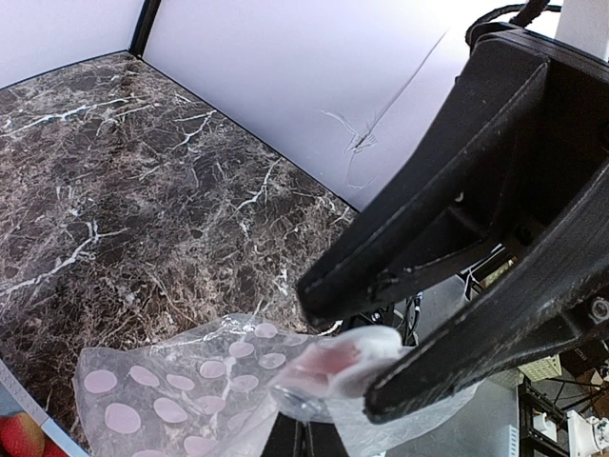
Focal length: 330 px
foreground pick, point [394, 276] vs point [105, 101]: point [394, 276]
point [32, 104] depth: 15.6 inches
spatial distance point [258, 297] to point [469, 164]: 15.0 inches
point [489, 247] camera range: 3.9 inches
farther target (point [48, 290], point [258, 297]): point [258, 297]
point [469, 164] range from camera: 2.3 inches
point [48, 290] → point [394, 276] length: 14.0 inches
